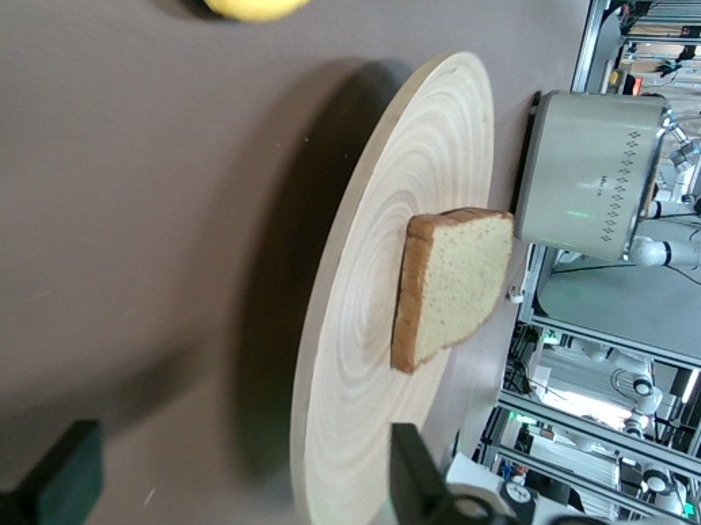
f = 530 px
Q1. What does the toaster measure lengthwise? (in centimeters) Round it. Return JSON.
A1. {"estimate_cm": 25}

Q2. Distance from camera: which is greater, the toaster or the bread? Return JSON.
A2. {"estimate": "toaster"}

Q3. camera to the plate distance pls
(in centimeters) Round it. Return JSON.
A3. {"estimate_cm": 28}

